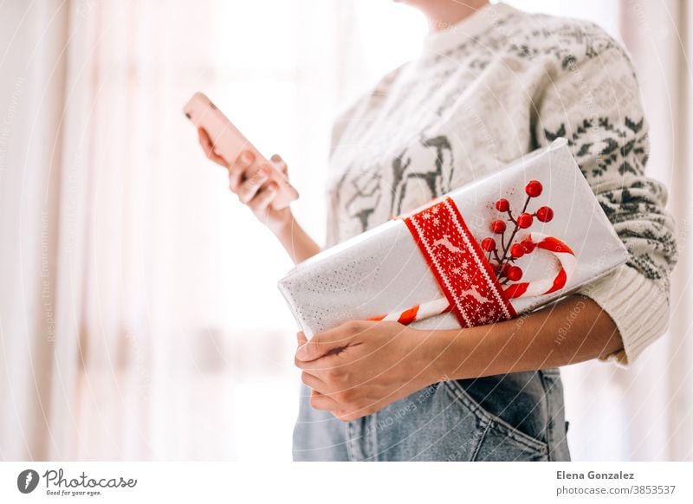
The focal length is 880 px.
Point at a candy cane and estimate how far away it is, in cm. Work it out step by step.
Position in the image: (510, 290)
Endpoints: (370, 319), (574, 257)
Size in the image = √((574 − 370)² + (319 − 257)²) = 213 px
Actual size ≈ 20.3 cm
Distance = focal length × actual size ÷ size in the image = 880 × 20.3 ÷ 213 = 83.9 cm
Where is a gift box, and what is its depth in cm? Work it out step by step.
Position in the image: (465, 253)
Endpoints: (288, 305), (603, 211)
Size in the image = √((603 − 288)² + (305 − 211)²) = 329 px
Actual size ≈ 30.9 cm
Distance = focal length × actual size ÷ size in the image = 880 × 30.9 ÷ 329 = 82.7 cm
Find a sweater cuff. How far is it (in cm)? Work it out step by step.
Position in the image: (631, 309)
Endpoints: (614, 269), (645, 346)
Size in the image = √((645 − 614)² + (346 − 269)²) = 83 px
Actual size ≈ 8.0 cm
Distance = focal length × actual size ÷ size in the image = 880 × 8.0 ÷ 83 = 84.8 cm
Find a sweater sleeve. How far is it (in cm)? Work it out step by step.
Position in the image: (617, 186)
Endpoints: (586, 54), (650, 342)
Size in the image = √((650 − 586)² + (342 − 54)²) = 295 px
Actual size ≈ 28.7 cm
Distance = focal length × actual size ÷ size in the image = 880 × 28.7 ÷ 295 = 85.6 cm
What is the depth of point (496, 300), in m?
0.838
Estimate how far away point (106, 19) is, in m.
0.964
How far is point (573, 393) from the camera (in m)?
1.031
